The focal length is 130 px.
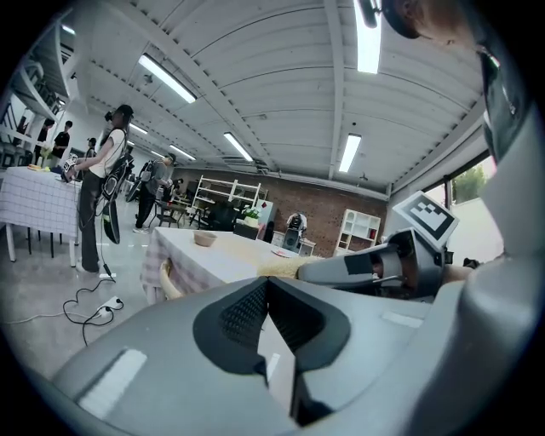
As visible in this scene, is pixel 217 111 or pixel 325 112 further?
pixel 217 111

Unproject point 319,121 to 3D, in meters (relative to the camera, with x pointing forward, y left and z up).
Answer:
(1.862, -0.906, 1.670)

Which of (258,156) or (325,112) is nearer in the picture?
(325,112)

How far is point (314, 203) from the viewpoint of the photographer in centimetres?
384.1

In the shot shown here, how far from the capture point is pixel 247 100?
5.971ft

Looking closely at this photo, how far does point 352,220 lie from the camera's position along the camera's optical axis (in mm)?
3195

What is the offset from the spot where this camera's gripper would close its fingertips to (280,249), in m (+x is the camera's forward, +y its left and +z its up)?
(0.860, -0.088, -0.209)

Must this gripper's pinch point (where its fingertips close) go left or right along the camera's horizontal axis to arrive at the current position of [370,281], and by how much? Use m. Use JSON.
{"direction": "right", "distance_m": 0.085}

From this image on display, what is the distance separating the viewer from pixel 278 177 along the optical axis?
13.893ft

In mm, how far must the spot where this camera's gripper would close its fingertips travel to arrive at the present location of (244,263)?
429

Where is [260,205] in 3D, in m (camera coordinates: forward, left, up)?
(3.870, 0.246, 0.320)

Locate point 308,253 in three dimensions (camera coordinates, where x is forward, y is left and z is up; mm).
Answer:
(3296, -1091, -1006)

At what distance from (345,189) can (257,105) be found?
10.110 ft

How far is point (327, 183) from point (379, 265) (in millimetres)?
3885

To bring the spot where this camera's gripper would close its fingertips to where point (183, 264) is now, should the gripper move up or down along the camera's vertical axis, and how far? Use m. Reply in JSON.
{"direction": "down", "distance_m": 0.121}

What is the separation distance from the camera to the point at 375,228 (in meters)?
2.950

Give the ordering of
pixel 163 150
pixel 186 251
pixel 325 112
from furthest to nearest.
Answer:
pixel 163 150, pixel 325 112, pixel 186 251

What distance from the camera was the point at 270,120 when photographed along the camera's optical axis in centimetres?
221.7

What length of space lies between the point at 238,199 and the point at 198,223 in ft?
5.292

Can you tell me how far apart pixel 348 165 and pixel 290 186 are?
83.21 inches

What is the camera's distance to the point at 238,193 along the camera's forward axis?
4649 mm

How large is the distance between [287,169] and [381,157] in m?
2.829

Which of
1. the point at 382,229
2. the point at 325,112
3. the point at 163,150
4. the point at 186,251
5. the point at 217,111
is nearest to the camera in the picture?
the point at 186,251

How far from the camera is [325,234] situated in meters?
3.602

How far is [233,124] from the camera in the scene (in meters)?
2.538

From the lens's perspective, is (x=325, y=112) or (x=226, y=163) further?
(x=226, y=163)

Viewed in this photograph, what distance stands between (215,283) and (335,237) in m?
3.824
